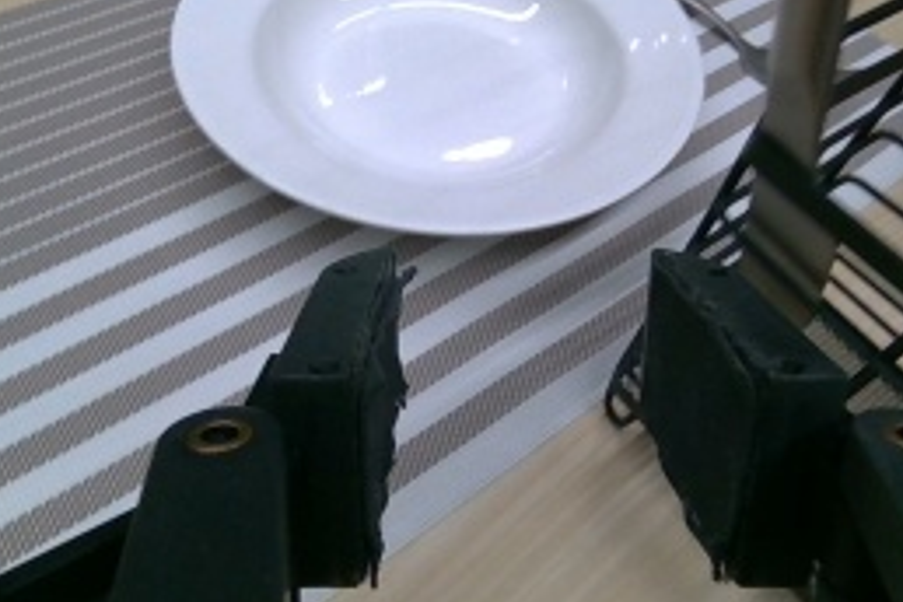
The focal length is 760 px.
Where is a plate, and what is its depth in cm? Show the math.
Location: (439, 75)
Opposite edges: (173, 63), (698, 63)
Size in the image = 698 - 173 = 525 px
Physical size ≈ 20.5 cm
Distance = focal length × physical size / size in the image = 760 × 20.5 / 525 = 29.7 cm
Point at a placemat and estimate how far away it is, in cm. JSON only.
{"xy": [71, 271], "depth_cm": 26.5}
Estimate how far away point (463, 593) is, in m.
0.216
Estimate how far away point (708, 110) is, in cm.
34.4
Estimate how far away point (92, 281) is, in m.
0.263
